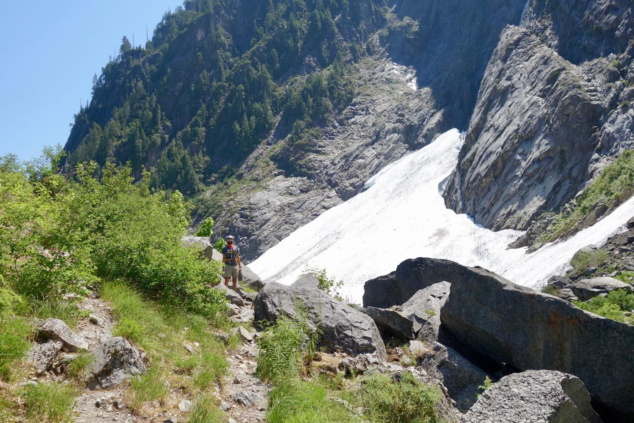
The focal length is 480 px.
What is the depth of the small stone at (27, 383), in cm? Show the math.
Opposite edges: (18, 384), (38, 383)
Real span ≈ 21.9 cm
Span in pixels = √((38 - 18)² + (384 - 383)²) = 20 px
Distance = focal length × real span / span in pixels = 480 × 21.9 / 20 = 525.6 cm
